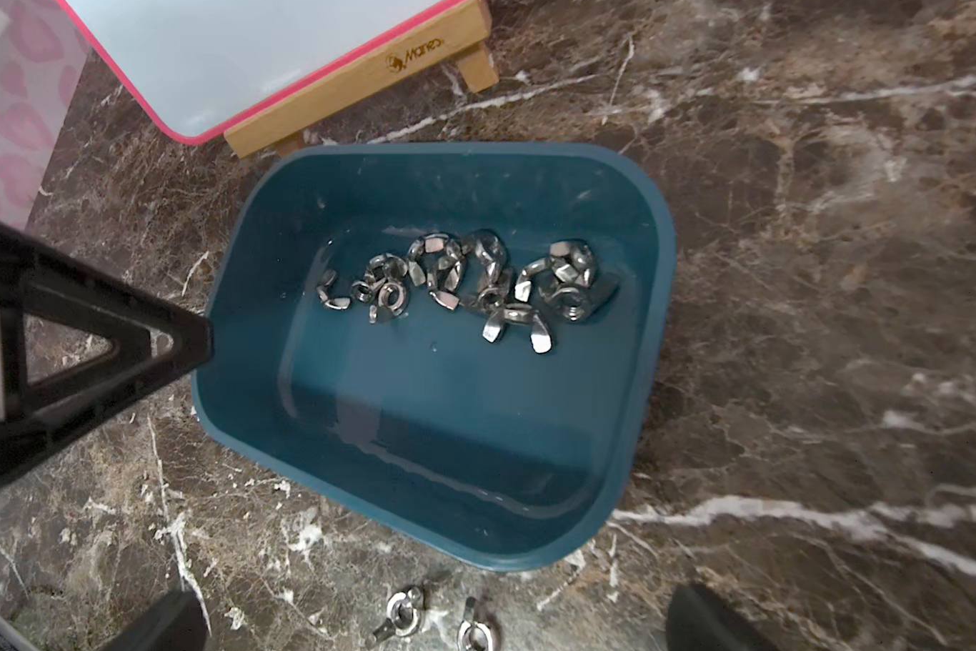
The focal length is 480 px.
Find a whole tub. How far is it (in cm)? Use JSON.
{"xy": [462, 437], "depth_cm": 26.0}
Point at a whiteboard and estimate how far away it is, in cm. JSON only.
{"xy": [224, 8], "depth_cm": 29.6}
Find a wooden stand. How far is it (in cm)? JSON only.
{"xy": [453, 35], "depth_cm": 26.9}
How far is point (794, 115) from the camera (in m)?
0.227
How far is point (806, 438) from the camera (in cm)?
19.6
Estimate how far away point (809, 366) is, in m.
0.202
